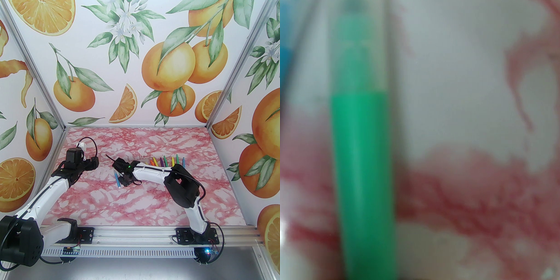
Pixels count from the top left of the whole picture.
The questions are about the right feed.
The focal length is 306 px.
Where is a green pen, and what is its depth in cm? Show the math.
Position in the image: (361, 183)
Opposite edges: (334, 165), (392, 162)
Size in the image = √((392 − 334)² + (165 − 162)²) = 58 px
Real size ≈ 1.5 cm
Depth = focal length × real size ÷ size in the image = 306 × 1.5 ÷ 58 = 7.9 cm
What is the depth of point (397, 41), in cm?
8.2
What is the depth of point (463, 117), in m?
0.086
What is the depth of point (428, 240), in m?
0.092
